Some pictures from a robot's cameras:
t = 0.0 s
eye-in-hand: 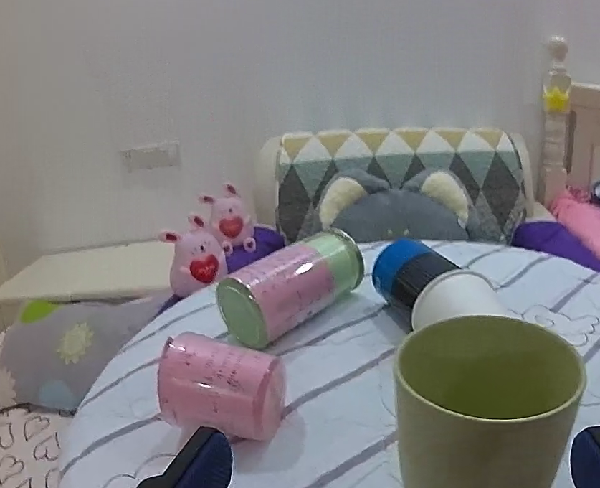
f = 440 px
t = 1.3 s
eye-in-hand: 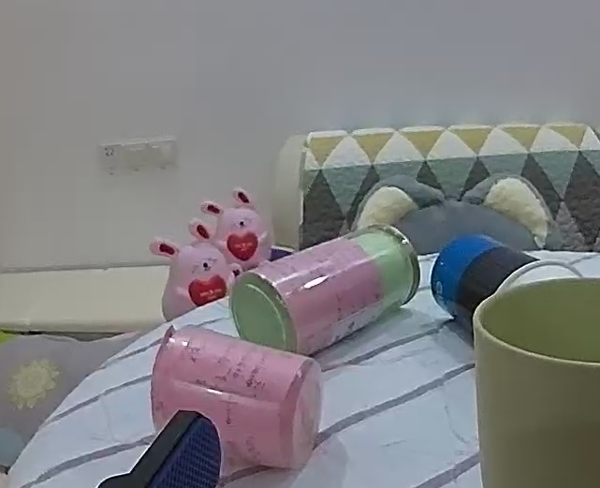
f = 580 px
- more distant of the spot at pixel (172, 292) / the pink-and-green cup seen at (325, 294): The spot at pixel (172, 292).
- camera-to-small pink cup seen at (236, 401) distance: 24.9 centimetres.
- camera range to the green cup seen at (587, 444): 13.2 centimetres.
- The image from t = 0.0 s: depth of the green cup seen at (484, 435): 12.7 centimetres.
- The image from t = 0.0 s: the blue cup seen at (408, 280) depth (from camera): 35.4 centimetres.
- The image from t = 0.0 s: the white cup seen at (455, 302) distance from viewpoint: 29.8 centimetres.
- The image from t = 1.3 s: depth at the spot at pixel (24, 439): 96.6 centimetres.
